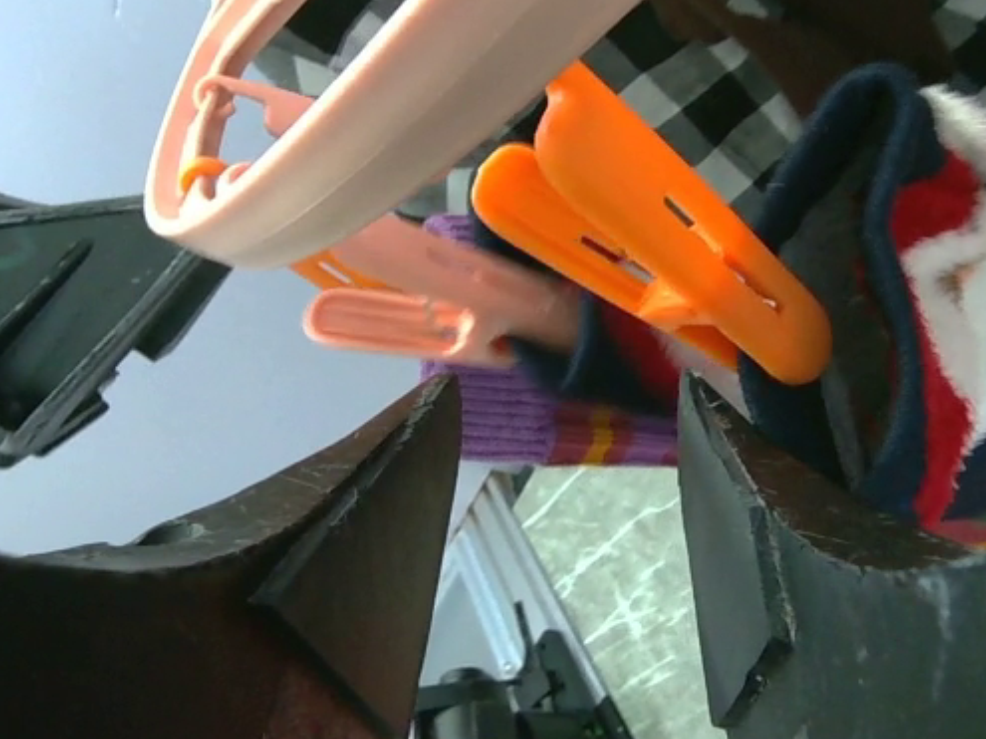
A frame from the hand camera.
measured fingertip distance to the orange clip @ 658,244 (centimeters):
4
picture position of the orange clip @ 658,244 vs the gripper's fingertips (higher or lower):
higher
